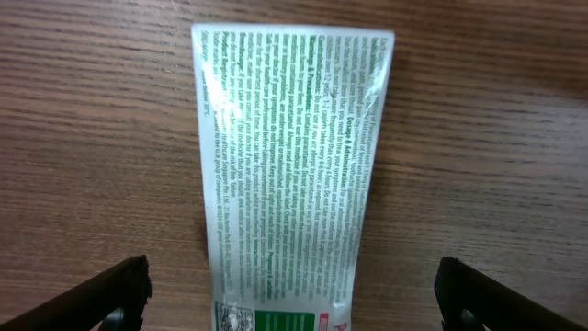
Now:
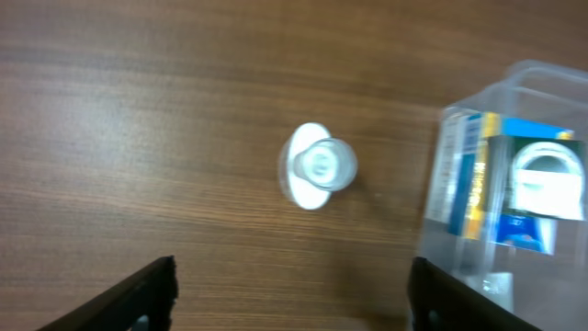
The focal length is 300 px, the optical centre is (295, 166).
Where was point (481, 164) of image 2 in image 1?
out of view
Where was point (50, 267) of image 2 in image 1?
[63, 248]
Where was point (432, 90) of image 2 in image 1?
out of view
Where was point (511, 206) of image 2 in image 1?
out of view
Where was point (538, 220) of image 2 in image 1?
out of view
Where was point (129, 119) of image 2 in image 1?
out of view
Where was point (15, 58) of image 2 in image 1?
out of view
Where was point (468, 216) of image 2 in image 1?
out of view
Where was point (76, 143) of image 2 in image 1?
out of view
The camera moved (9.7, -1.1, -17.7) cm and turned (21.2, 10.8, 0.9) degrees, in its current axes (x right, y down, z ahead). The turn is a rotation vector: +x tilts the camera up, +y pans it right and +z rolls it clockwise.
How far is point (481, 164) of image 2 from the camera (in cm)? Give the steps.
Match in image 1: out of view, so can't triangulate
Estimated depth: about 24.3 cm
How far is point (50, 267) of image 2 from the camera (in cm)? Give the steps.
Match in image 1: (63, 248)
Lens distortion: small
Corrected for the turn = (63, 248) rotated by (-21.2, -10.8, -0.9) degrees = (-118, 434)
Disparity in x = -118 - 50 = -168 px
Pixels from centre = -118 - 295 = -413 px
Depth = (focal length * move right - pixels from centre * move ahead) / disparity = (300 * 9.7 - (-413) * (-17.7)) / (-168) = (2910 - 7310.1) / (-168) = -4400.1 / (-168) = 26.2 cm
